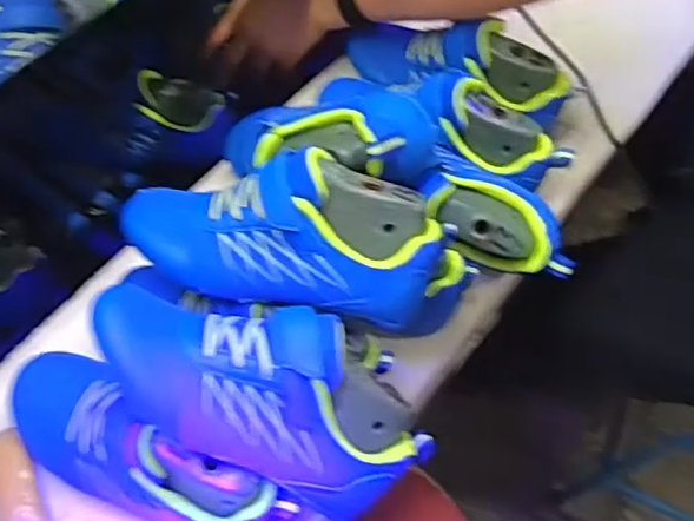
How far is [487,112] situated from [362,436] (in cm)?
28.0

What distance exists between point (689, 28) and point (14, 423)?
2.334 feet

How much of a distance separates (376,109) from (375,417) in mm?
201

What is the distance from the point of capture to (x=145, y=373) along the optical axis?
39.6 cm

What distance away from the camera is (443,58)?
2.069 feet

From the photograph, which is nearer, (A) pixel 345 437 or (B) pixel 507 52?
(A) pixel 345 437

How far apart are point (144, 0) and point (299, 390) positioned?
522mm

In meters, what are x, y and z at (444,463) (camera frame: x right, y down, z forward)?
(0.166, 0.365, 1.365)

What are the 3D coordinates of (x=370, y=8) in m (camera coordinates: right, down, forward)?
(0.018, -0.216, 0.595)

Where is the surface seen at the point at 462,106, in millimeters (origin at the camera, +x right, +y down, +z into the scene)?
(88, -124, 572)

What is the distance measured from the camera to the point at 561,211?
2.138 feet

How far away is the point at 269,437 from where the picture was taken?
415 mm

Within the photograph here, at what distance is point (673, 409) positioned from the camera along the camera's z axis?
1.26 meters

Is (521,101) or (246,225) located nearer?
(246,225)

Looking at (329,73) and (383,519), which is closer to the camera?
(383,519)

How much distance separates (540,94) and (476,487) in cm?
90.7

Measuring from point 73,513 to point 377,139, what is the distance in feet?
1.08

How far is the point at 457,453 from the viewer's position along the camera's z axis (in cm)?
136.2

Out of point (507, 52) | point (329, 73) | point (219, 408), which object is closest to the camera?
point (219, 408)

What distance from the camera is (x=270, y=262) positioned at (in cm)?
44.4

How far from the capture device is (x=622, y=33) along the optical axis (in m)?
0.75

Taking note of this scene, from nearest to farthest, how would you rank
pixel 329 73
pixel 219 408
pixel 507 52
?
pixel 219 408, pixel 507 52, pixel 329 73

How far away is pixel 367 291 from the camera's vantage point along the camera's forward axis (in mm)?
445
